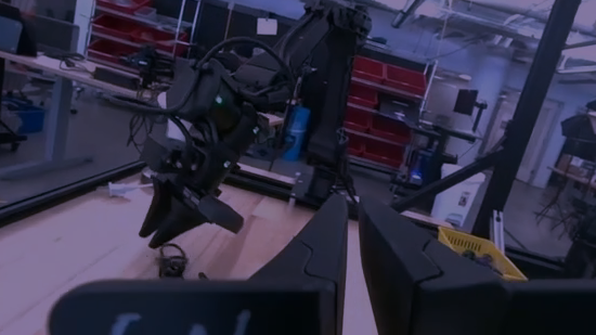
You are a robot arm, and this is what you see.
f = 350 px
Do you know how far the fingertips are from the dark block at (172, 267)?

394 mm.

